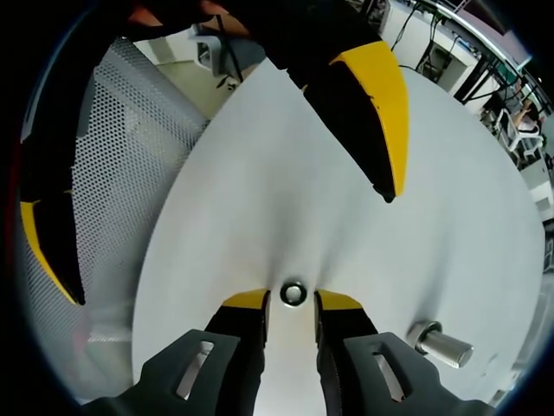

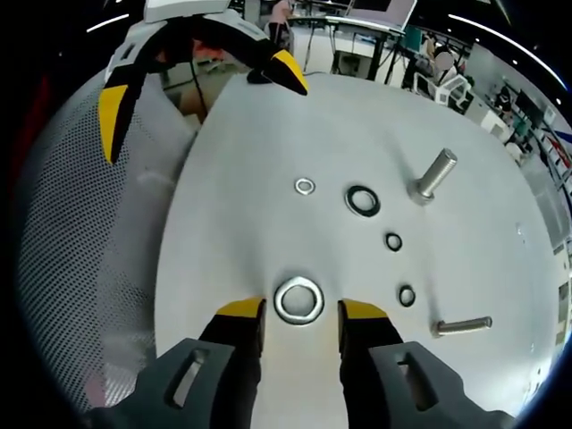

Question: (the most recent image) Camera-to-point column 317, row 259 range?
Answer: Point column 317, row 259 has a depth from the camera of 14.2 cm.

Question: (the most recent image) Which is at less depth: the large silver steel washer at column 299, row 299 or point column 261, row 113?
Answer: Of the large silver steel washer at column 299, row 299 and point column 261, row 113, the lower depth value goes to the large silver steel washer at column 299, row 299.

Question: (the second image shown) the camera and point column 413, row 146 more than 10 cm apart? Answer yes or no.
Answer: Yes

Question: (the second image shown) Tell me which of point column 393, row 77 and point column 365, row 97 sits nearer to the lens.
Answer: Of point column 393, row 77 and point column 365, row 97, nearest the camera position is point column 365, row 97.

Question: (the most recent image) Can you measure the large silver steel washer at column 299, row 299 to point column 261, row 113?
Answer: The Euclidean distance from the large silver steel washer at column 299, row 299 to point column 261, row 113 measures 24.7 cm.

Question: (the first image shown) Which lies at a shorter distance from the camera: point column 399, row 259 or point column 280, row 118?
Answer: Comparing how far point column 399, row 259 and point column 280, row 118 are from the camera, the nearer is point column 399, row 259.

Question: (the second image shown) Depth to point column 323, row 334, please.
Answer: The estimated depth of point column 323, row 334 from the camera is 11.4 cm.

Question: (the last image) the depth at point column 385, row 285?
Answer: Looking through the camera, point column 385, row 285 is about 13.2 cm away.

